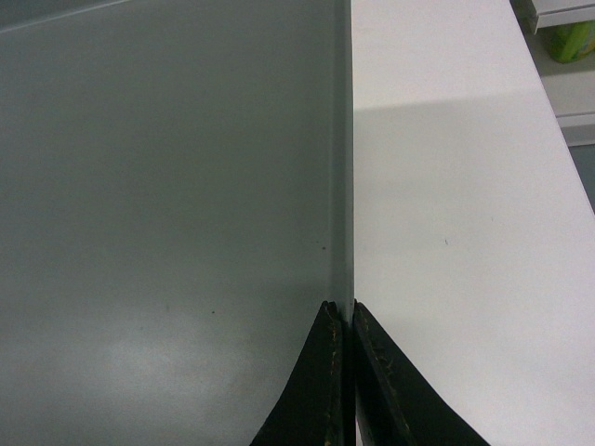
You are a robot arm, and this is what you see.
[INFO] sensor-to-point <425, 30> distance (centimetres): 36.1
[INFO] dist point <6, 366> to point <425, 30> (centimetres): 40.1
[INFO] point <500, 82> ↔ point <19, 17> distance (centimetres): 34.2
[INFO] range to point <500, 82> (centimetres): 31.3
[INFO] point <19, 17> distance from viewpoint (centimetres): 21.5
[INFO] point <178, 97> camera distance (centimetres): 16.1
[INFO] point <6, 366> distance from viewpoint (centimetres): 13.5
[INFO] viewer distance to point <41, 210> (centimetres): 15.4
